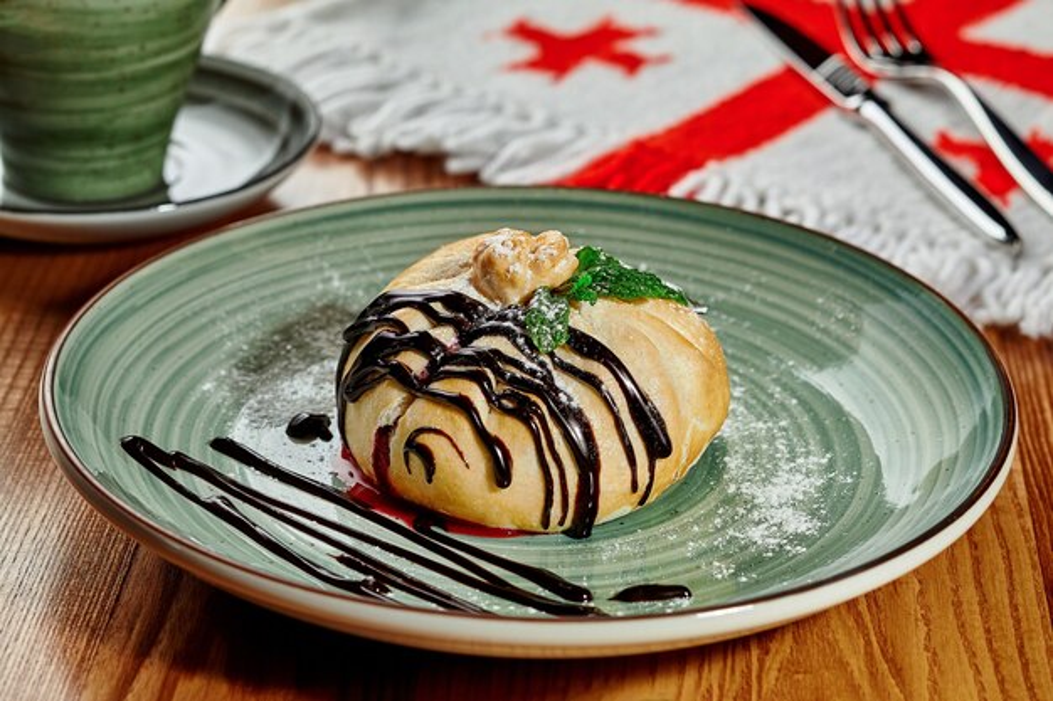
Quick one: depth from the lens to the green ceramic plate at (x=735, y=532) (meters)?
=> 0.544 m
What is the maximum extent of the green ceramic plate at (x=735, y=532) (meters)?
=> 0.246 m
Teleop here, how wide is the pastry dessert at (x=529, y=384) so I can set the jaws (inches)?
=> 3.7 in
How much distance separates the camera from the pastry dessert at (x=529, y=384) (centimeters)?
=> 54.7 cm
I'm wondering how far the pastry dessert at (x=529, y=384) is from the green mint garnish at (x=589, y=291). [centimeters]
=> 3.0 cm
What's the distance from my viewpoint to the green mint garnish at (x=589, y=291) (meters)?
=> 0.561 m
